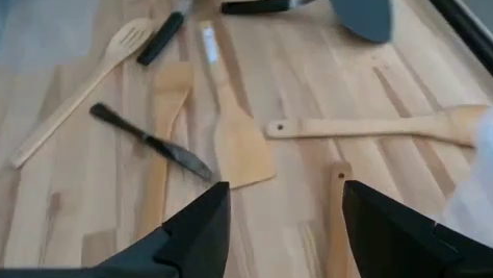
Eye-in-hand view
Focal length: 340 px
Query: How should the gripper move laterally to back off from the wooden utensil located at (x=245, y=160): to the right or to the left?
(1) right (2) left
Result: (1) right
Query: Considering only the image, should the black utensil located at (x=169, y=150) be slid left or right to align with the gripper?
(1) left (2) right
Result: (2) right
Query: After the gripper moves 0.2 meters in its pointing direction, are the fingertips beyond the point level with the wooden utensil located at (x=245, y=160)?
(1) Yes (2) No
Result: (2) No
